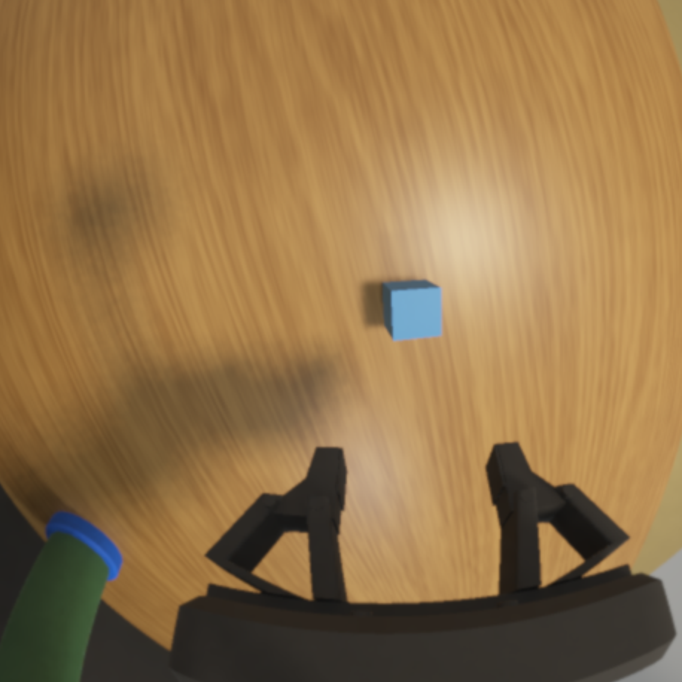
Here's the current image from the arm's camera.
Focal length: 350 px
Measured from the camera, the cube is 7 inches away.
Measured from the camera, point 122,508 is 9 inches away.
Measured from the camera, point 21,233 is 6 inches away.
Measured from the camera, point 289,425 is 9 inches away.
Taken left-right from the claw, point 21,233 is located 10 inches left.
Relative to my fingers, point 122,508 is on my left.
